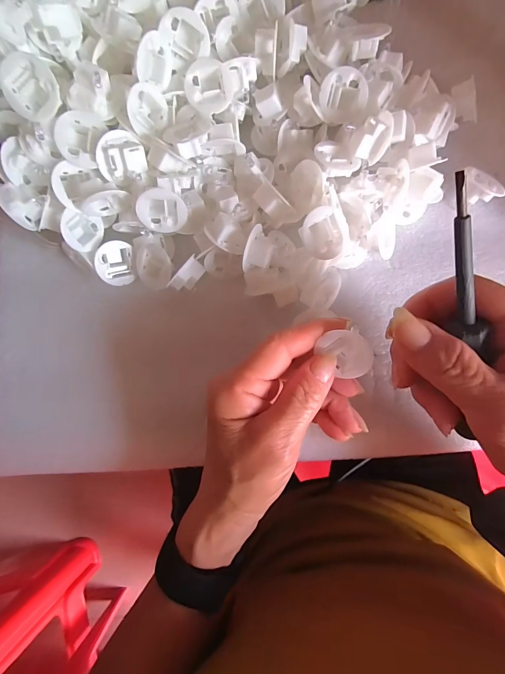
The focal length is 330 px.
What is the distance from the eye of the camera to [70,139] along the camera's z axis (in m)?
0.213

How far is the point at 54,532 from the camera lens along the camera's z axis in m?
1.587

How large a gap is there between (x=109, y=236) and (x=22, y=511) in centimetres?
180.1

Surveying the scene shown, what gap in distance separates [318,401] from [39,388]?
0.232 meters

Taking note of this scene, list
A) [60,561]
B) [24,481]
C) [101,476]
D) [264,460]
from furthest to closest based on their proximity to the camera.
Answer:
1. [101,476]
2. [24,481]
3. [60,561]
4. [264,460]

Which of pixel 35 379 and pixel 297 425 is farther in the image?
pixel 35 379

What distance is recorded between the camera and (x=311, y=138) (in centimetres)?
24.7

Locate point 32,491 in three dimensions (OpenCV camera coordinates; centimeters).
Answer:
(-99.7, 70.1, 148.1)

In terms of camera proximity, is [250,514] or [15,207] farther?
[15,207]

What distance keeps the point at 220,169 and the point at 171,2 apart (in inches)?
4.78

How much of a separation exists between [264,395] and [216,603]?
13.6 centimetres

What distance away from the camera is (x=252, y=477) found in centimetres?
17.3

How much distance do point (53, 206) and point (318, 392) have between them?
8.54 inches

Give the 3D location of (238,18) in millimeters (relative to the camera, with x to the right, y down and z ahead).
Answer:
(-10, -221, 227)

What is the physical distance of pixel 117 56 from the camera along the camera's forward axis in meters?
0.224

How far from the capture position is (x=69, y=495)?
1580 millimetres

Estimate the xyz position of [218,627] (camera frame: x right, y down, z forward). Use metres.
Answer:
(-0.021, 0.182, 0.204)

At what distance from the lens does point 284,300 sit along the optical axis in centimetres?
23.6

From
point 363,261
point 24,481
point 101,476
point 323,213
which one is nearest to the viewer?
point 323,213

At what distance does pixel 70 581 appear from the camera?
861mm

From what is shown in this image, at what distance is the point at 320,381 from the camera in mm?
183

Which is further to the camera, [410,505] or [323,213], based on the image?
[410,505]

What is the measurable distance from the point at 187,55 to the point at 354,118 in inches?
4.79
